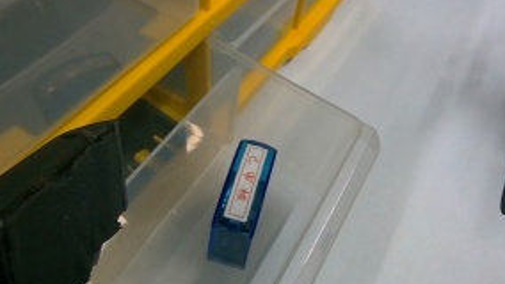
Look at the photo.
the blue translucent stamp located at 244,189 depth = 17.2cm.
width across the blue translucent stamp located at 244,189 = 1.8cm.
